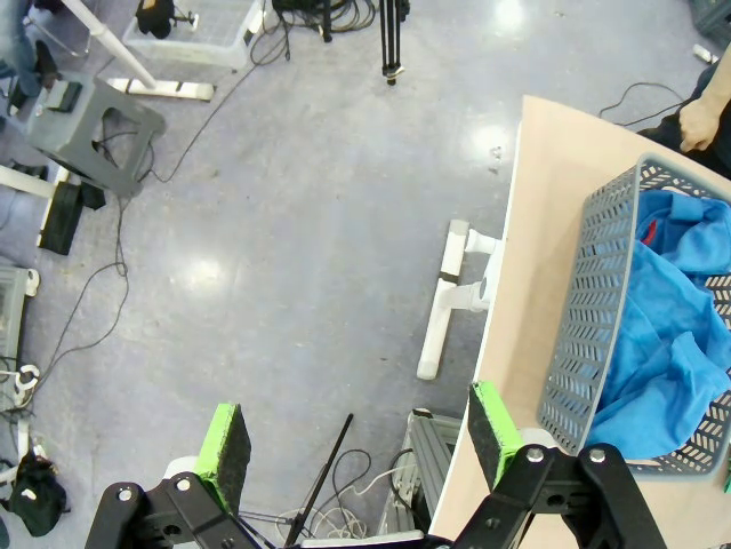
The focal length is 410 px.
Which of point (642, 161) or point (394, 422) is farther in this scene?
point (394, 422)

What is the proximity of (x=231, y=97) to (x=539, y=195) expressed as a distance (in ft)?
4.19

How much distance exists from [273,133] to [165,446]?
1.19 meters

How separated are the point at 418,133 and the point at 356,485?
3.983 feet

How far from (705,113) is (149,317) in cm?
168.3

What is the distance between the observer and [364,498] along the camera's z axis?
4.226ft

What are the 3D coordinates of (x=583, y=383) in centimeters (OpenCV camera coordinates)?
(20.1, 9.7, 33.7)

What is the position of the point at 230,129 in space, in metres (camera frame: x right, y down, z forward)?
(-0.479, -0.528, 1.348)

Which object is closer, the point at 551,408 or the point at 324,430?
the point at 551,408

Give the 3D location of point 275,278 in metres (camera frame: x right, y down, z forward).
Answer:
(-0.290, -0.001, 1.321)

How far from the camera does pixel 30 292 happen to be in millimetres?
1286

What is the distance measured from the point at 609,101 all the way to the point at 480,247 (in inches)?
34.31

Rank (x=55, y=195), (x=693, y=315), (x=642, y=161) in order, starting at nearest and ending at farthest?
(x=642, y=161)
(x=693, y=315)
(x=55, y=195)

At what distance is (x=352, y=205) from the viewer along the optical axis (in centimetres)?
132.4

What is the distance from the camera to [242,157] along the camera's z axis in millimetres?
1341

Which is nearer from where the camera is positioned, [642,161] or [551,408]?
[642,161]

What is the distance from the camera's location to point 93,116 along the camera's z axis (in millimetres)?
986

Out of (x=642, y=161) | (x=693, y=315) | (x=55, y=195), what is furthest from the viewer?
(x=55, y=195)

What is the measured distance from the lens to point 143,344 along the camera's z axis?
132.6 cm

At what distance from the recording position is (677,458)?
35.4 centimetres

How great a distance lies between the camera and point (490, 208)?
1.32 m

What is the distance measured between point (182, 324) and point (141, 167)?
0.61 m

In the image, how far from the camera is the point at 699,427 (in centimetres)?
35.4
